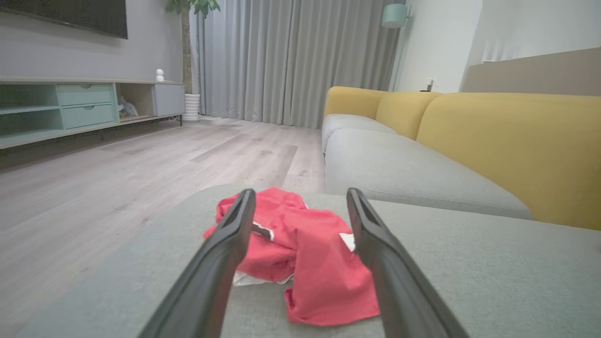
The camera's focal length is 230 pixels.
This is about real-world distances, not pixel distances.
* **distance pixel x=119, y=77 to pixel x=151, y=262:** 2.66m
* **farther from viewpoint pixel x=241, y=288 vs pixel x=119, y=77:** Pixel x=119, y=77
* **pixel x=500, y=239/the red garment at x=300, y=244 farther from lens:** Pixel x=500, y=239
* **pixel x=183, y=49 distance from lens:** 2.76m
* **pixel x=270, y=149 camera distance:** 2.18m
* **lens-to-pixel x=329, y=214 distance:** 0.31m
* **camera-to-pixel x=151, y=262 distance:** 0.27m
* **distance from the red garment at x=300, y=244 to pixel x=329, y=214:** 0.11m
